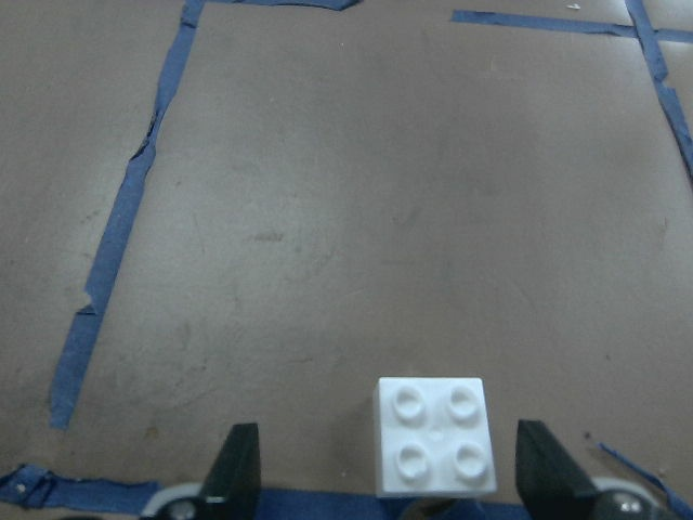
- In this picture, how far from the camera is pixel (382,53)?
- 25 centimetres.
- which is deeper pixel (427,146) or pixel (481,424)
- Pixel (427,146).
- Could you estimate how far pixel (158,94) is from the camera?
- 23 centimetres.
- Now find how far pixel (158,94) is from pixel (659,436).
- 24 centimetres.
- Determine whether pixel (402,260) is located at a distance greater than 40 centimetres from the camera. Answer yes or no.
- No.
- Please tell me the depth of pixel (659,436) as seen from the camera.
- 17 centimetres.
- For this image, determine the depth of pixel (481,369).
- 18 centimetres.
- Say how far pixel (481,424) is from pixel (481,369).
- 3 centimetres.
